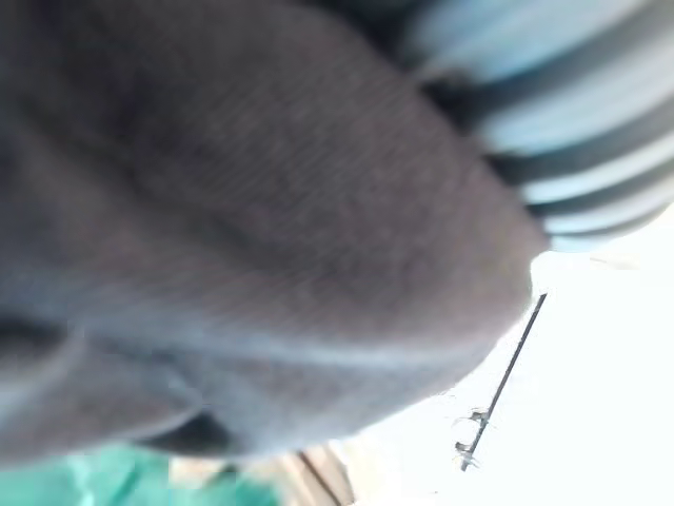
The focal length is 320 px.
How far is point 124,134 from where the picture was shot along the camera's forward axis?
5.0cm

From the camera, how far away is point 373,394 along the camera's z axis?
0.07 m

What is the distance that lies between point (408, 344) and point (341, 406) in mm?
23

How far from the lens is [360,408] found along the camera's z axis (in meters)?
0.08

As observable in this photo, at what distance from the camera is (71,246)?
0.05 metres

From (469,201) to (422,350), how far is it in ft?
0.11

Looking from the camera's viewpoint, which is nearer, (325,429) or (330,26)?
(330,26)

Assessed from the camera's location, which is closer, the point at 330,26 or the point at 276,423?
the point at 330,26

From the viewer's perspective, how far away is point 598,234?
7.9 cm

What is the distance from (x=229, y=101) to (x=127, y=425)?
6.4 cm

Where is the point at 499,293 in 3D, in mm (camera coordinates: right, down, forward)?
(36, 7, 75)

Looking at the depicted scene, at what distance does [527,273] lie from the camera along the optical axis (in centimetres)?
7.9

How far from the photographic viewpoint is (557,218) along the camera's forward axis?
7.5 centimetres

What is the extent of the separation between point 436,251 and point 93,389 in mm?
70

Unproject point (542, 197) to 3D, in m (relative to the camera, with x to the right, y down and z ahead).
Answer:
(0.043, -0.014, 0.070)

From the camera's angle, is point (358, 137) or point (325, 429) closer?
point (358, 137)

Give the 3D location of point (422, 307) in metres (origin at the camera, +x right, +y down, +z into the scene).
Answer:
(0.016, 0.009, 0.065)

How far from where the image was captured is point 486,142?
6.2 centimetres

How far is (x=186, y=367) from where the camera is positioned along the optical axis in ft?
0.20

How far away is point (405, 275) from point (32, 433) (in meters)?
0.07

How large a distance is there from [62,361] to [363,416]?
62mm
